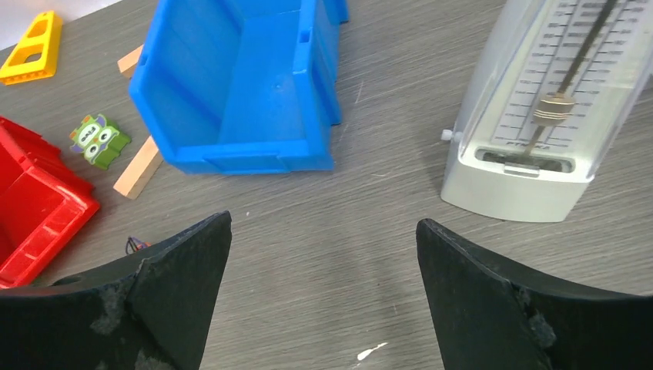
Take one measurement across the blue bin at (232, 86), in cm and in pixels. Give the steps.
Actual size ≈ 16.7 cm
Edge pixels: (129, 87), (334, 87)
Apparent size = 334 − 129 = 205 px
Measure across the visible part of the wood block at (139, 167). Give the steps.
Actual size ≈ 2.7 cm
Edge pixels: (131, 162), (151, 176)
Apparent size = √((151 − 131)² + (176 − 162)²) = 24 px
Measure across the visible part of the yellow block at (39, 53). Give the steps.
Actual size ≈ 12.1 cm
Edge pixels: (19, 83), (62, 21)
Apparent size = √((62 − 19)² + (83 − 21)²) = 75 px
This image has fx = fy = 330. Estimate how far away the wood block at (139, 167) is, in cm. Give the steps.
Depth = focal length × actual size / apparent size = 330 × 2.7 / 24 = 37.1 cm
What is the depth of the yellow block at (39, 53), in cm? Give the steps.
Depth = focal length × actual size / apparent size = 330 × 12.1 / 75 = 53.2 cm
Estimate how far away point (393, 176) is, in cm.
30.2
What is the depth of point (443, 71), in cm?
32.8
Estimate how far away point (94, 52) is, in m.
0.488
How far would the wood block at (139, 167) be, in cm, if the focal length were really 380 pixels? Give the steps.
Depth = focal length × actual size / apparent size = 380 × 2.7 / 24 = 42.8 cm
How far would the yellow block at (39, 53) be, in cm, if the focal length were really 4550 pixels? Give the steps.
Depth = focal length × actual size / apparent size = 4550 × 12.1 / 75 = 734.1 cm
